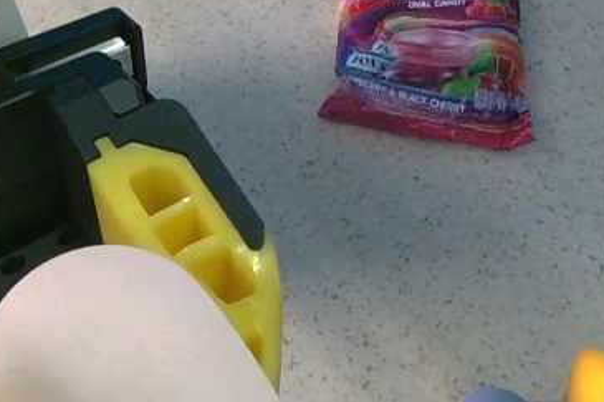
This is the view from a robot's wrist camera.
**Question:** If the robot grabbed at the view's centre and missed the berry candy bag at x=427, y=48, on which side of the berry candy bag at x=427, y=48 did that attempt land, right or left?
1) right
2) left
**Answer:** 2

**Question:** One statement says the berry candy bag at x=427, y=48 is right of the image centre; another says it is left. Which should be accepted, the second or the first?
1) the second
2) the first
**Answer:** 2

